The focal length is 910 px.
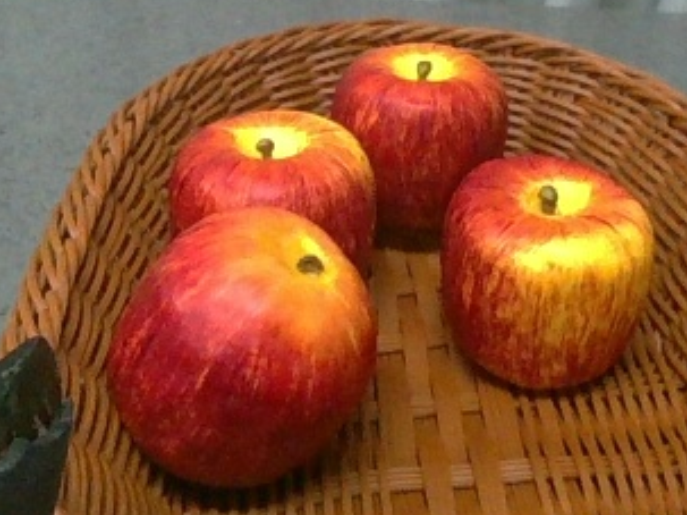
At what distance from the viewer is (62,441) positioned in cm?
9.9

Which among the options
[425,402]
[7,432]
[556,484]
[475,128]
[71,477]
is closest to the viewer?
[7,432]

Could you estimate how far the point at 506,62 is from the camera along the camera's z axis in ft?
1.334

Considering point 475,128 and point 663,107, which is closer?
point 475,128

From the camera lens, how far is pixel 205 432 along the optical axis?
233 mm

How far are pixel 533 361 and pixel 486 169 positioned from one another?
67 millimetres

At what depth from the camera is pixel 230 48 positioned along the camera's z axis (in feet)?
1.284

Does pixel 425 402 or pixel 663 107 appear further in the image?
pixel 663 107

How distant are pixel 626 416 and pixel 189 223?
6.11 inches

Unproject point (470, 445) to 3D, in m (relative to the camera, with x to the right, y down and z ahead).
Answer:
(0.039, 0.057, 0.286)

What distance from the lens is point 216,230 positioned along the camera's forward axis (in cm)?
24.1

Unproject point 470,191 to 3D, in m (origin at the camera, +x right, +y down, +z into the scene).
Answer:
(0.042, -0.022, 0.303)

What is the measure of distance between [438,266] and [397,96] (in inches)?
2.85

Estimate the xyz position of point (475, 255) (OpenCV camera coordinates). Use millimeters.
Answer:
(41, -1, 286)

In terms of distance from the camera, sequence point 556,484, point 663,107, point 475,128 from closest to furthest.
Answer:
point 556,484, point 475,128, point 663,107

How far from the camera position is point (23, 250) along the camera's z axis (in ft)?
1.241

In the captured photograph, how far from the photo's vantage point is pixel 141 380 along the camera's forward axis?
0.774 ft

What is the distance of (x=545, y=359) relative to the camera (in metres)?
0.288

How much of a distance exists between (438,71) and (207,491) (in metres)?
0.176

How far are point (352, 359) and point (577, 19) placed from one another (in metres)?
0.467

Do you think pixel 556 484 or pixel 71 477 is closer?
pixel 71 477

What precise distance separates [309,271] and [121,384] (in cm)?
5.8

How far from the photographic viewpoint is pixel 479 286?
0.937 ft
